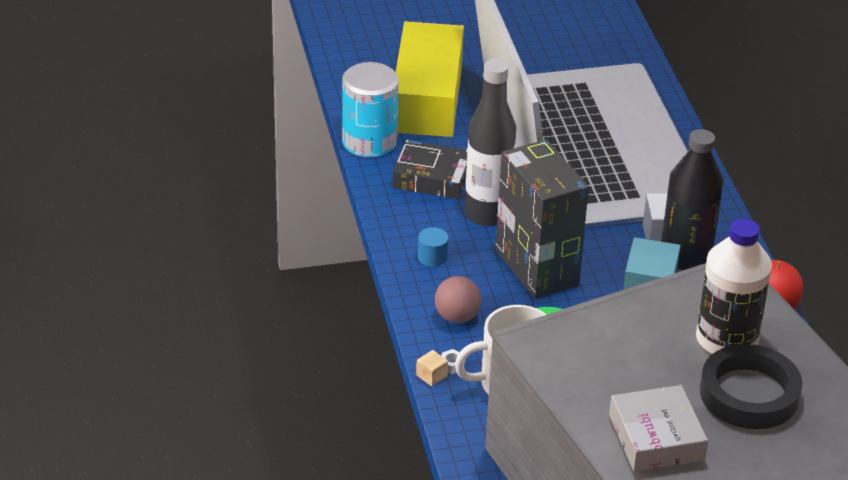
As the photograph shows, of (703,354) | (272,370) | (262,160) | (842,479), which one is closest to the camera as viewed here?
(842,479)

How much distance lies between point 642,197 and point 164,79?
153.7cm

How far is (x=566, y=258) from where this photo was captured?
254.2 cm

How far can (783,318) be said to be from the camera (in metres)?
2.282

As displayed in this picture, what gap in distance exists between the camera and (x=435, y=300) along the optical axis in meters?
2.507

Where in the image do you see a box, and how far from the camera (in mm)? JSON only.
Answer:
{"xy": [658, 428], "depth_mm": 2102}

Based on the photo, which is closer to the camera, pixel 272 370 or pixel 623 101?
pixel 623 101

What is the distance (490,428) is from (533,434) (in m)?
0.117

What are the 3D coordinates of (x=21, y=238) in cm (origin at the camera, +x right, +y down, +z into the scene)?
(-70.5, -0.3, 361.9)

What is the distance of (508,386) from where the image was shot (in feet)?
7.374

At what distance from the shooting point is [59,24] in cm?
413.6

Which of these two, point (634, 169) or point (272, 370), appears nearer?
point (634, 169)

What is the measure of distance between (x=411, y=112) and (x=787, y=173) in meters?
1.237

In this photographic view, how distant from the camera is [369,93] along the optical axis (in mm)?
2705

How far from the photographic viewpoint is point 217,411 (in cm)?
330.0

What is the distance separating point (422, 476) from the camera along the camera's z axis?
3201mm

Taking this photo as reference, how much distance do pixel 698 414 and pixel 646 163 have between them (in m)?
0.664

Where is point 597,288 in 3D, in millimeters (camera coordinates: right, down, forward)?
(217, 61, 2580)
